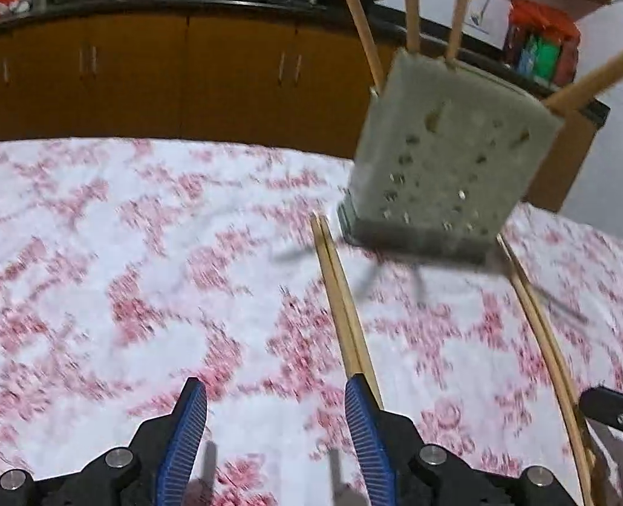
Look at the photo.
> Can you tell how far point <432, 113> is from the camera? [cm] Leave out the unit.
21
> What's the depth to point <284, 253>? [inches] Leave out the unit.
10
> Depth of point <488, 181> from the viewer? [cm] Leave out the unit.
25
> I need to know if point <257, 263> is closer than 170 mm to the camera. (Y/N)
N
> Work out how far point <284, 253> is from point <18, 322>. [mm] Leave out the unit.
174
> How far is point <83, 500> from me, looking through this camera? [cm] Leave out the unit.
5
